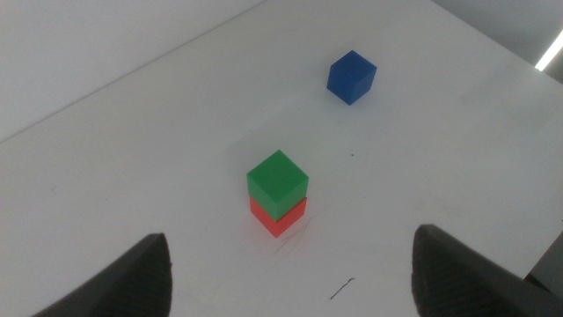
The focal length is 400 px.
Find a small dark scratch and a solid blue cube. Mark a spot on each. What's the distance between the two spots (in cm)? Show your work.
Small dark scratch: at (353, 278), depth ~ 49.1 cm
Solid blue cube: at (353, 70), depth ~ 60.8 cm
Gap in the image plane ~ 28.3 cm
Depth gap = 60.8 - 49.1 = 11.7 cm
Straight-line distance = sqrt(gap in the image plane**2 + depth gap**2) = sqrt(28.3**2 + 11.7**2) = 30.6 cm
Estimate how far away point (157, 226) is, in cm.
52.9
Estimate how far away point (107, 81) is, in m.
0.643
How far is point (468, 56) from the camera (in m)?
0.691
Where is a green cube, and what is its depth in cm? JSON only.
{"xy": [278, 180], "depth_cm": 43.4}
